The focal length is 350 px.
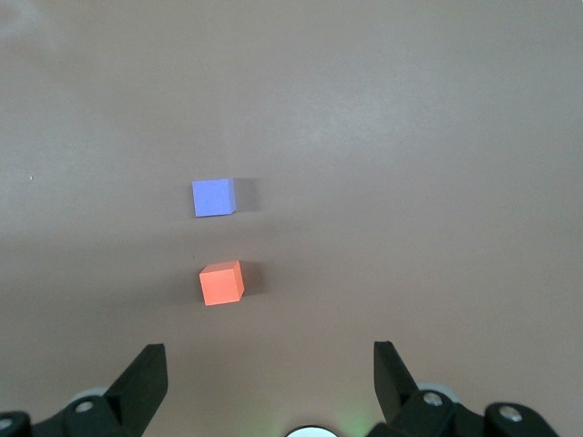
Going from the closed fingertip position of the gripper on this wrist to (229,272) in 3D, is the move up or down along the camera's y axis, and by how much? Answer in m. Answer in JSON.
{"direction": "down", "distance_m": 0.033}

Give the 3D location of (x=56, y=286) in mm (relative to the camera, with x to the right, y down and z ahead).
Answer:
(-472, 132, 695)

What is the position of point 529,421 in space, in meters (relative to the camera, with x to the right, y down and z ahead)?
(0.062, 0.053, 0.091)

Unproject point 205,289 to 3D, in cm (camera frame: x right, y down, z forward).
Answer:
(-15.6, 12.4, 62.3)

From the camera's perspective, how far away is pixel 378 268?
2.224 feet

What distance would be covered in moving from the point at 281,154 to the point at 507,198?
1.410 feet

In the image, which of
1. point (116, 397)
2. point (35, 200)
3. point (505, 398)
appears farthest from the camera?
point (505, 398)

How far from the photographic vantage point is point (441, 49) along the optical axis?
612 mm

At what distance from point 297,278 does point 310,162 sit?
22.2 centimetres

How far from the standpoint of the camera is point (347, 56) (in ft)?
2.023

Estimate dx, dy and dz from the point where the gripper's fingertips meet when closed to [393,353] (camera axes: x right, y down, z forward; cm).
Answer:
(4.9, -0.9, -3.1)

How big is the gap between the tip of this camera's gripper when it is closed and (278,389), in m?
0.630

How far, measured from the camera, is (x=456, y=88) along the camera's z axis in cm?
62.2

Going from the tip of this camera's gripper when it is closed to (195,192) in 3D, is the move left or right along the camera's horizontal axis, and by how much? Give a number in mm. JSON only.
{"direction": "left", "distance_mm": 156}

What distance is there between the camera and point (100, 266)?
0.687 m

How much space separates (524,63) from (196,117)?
0.589 m

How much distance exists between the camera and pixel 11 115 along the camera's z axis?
64.3 centimetres

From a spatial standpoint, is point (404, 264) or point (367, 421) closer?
point (404, 264)

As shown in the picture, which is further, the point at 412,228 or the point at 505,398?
the point at 505,398

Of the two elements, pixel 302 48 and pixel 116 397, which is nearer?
pixel 116 397

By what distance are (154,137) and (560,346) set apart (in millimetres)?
887

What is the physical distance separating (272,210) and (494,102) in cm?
44.4

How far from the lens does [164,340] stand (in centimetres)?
71.0

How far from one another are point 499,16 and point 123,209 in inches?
29.86

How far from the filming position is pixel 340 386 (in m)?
0.720

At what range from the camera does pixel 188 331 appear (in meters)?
0.706

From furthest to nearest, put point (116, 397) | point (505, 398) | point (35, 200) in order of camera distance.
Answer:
1. point (505, 398)
2. point (35, 200)
3. point (116, 397)
